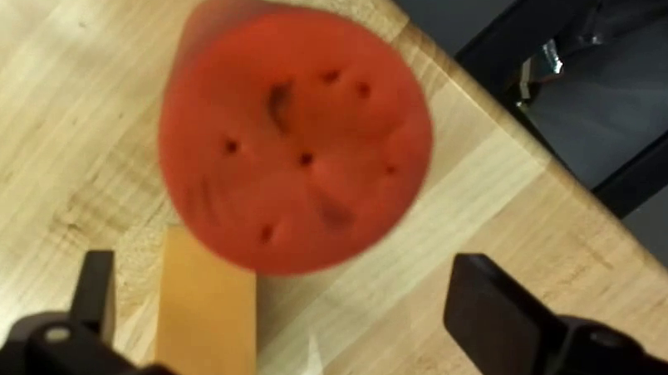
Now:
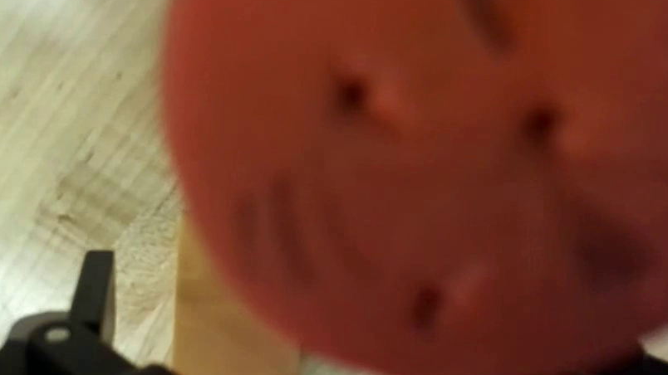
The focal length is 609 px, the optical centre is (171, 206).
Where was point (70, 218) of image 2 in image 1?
[77, 227]
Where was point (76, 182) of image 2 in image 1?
[83, 197]
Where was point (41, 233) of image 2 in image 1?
[53, 238]
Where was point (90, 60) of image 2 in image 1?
[99, 102]
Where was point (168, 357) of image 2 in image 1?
[152, 345]
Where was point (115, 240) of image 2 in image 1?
[112, 245]
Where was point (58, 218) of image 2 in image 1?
[68, 226]
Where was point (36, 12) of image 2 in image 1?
[58, 63]
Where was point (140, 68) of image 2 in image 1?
[138, 109]
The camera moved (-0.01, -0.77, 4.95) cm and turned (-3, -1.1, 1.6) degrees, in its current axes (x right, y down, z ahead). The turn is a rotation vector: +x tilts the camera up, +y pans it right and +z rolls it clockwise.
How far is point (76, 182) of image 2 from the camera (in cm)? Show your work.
Same point in image 1: (83, 197)
Lens distortion: small
Corrected for the turn = (83, 197) rotated by (3, 1.1, -1.6) degrees = (94, 167)
Parallax in x = 94 - 76 = 18 px
Pixels from centre = 94 - 171 = -77 px
Depth = (focal length × move right - pixels from centre × move ahead) / parallax = (609 × (-0.01) - (-77) × 4.95) / 18 = (-6.09 - (-381.15)) / 18 = 375.06 / 18 = 20.8 cm
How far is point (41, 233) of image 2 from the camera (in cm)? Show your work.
Same point in image 1: (53, 238)
Lens distortion: small
Corrected for the turn = (53, 238) rotated by (3, 1.1, -1.6) degrees = (66, 209)
Parallax in x = 66 - 41 = 25 px
Pixels from centre = 66 - 171 = -105 px
Depth = (focal length × move right - pixels from centre × move ahead) / parallax = (609 × (-0.01) - (-105) × 4.95) / 25 = (-6.09 - (-519.75)) / 25 = 513.66 / 25 = 20.5 cm
